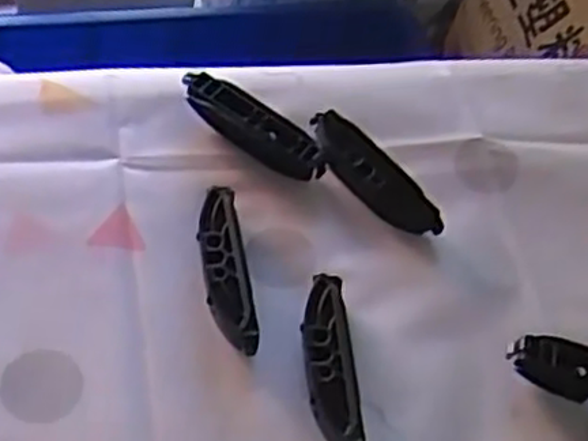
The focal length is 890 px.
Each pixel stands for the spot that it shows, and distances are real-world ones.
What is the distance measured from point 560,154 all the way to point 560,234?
48mm

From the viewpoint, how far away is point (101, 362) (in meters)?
0.360

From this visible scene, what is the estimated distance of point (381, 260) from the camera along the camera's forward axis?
1.370ft

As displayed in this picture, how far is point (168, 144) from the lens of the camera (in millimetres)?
430

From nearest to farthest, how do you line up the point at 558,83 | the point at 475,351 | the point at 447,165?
the point at 475,351, the point at 447,165, the point at 558,83

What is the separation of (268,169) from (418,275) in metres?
0.086

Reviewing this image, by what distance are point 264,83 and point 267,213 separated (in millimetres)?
81

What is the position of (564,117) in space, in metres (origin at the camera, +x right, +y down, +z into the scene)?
(0.140, -0.054, 0.484)

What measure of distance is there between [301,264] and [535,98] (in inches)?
6.60

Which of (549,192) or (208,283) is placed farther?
(549,192)

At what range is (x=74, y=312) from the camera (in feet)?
1.216

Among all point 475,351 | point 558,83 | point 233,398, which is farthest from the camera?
point 558,83

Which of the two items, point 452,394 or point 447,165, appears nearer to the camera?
point 452,394

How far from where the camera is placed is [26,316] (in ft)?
1.198

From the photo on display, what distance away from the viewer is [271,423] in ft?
1.180

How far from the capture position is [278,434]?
0.357 metres

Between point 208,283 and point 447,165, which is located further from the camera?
point 447,165

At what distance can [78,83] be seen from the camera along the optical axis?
17.52 inches

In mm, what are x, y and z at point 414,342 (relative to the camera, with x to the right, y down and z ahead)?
(52, 53, 397)

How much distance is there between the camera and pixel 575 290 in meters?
0.430

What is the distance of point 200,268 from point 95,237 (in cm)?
4.9

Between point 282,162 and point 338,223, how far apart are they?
39 millimetres

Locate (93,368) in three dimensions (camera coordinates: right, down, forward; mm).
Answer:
(-82, 61, 359)
